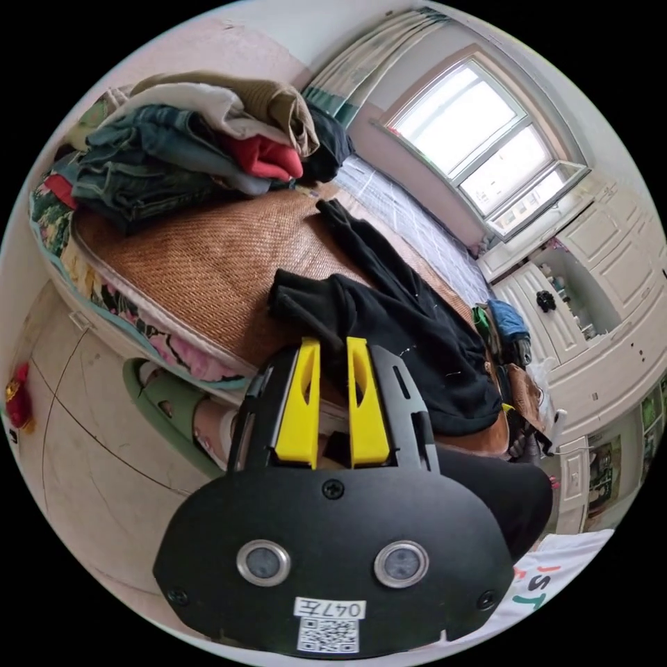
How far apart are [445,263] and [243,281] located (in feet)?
4.425

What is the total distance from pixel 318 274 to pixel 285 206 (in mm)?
216

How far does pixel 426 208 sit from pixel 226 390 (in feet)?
9.323

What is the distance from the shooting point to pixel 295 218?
37.6cm

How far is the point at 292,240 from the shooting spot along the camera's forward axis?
0.338 meters

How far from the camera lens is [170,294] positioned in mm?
180

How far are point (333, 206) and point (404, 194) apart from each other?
2037mm

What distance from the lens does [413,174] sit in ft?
5.794

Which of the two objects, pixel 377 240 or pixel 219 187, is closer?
pixel 219 187

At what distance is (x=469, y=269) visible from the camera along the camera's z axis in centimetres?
184.1

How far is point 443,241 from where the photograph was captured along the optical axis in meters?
1.673

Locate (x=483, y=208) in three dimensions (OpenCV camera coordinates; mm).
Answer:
(2278, -2000, 2075)

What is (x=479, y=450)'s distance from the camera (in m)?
0.453

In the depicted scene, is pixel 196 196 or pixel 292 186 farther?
pixel 292 186

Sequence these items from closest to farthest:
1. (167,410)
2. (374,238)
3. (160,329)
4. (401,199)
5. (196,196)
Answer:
(160,329) → (196,196) → (167,410) → (374,238) → (401,199)

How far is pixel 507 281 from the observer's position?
5.591ft

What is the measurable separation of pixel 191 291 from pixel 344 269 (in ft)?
0.953

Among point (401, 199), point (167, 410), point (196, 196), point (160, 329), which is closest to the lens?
point (160, 329)

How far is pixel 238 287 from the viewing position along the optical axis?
0.781ft

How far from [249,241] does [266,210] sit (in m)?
0.120

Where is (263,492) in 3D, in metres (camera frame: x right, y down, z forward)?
(-0.021, 0.045, 0.045)

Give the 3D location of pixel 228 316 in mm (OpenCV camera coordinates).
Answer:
(-130, -28, 218)

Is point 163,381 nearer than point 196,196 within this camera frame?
No
